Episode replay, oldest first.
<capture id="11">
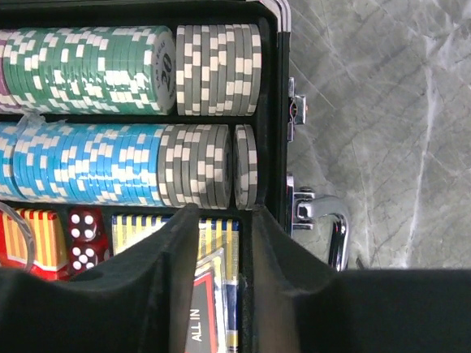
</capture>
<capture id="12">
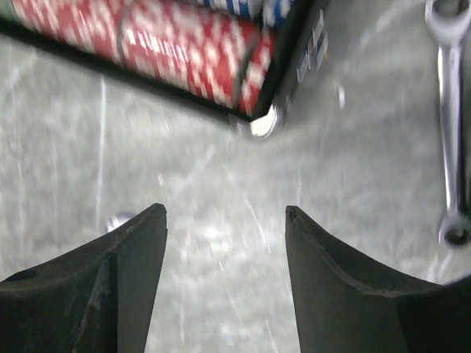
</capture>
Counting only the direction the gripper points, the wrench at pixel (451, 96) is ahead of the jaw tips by 6.2 centimetres.
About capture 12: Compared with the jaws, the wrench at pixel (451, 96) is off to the right.
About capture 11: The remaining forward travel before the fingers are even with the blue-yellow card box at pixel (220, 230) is 0.5 centimetres.
